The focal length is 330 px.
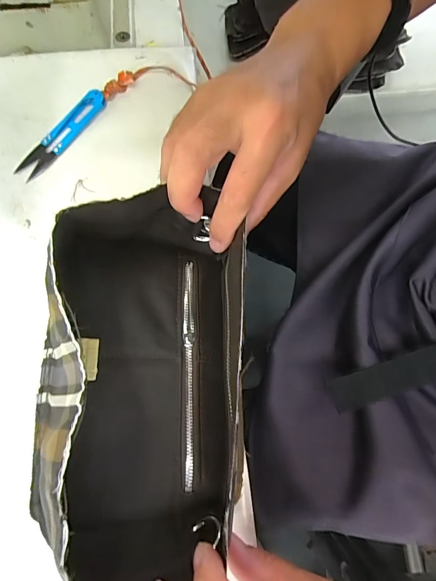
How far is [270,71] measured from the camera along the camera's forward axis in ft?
0.669

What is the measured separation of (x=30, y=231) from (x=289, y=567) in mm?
293

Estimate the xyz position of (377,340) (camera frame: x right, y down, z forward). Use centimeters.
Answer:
(16.9, 5.3, 35.4)

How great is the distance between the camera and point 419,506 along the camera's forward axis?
0.979ft

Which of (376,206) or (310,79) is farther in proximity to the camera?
(376,206)

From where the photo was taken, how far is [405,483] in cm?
29.0

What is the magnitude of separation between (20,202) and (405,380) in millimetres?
377

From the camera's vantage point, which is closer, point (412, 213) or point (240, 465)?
point (240, 465)

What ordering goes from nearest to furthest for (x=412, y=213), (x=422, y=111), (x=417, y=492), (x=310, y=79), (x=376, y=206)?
(x=310, y=79), (x=417, y=492), (x=412, y=213), (x=376, y=206), (x=422, y=111)

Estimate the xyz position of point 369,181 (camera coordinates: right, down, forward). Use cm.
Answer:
(19.0, -13.6, 41.8)

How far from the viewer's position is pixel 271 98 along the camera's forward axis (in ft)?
0.622

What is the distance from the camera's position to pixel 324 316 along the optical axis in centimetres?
39.5

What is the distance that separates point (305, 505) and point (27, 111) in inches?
17.67

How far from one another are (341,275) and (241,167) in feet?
0.810

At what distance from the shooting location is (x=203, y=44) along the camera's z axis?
2.152 feet

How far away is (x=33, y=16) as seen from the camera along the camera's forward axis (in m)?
0.297

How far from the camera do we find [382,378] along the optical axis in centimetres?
31.8

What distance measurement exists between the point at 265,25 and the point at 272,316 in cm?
70.7

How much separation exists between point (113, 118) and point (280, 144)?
0.182m

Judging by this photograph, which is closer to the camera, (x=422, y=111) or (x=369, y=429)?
(x=369, y=429)

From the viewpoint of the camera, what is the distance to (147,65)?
31.6 cm

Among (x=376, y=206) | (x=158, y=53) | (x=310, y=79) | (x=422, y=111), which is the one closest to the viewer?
(x=310, y=79)

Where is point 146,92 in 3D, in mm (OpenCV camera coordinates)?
(-68, -188, 316)
